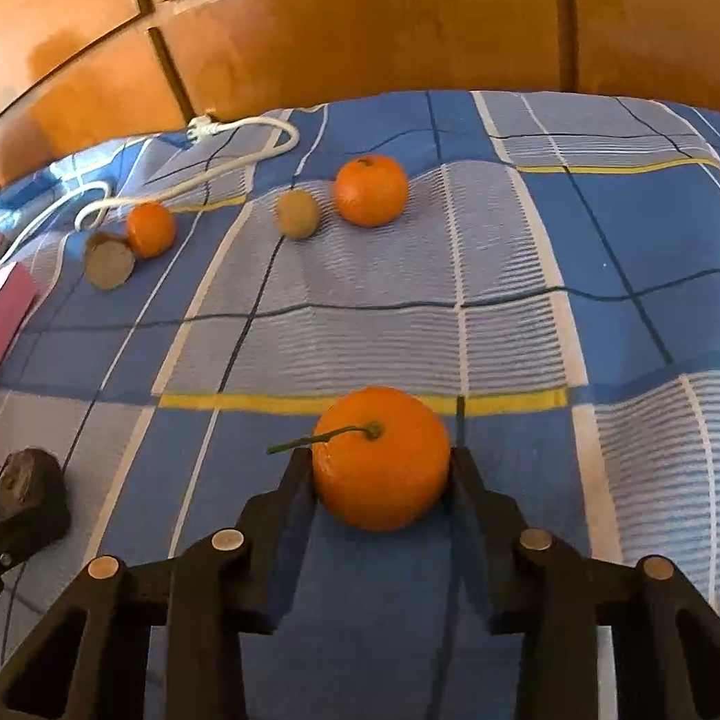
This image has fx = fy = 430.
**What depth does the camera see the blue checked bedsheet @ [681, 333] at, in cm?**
12.9 cm.

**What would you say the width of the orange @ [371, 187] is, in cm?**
3.7 cm.

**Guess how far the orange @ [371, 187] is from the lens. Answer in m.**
0.196 m.

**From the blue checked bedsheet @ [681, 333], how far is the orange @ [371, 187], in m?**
0.153 m.

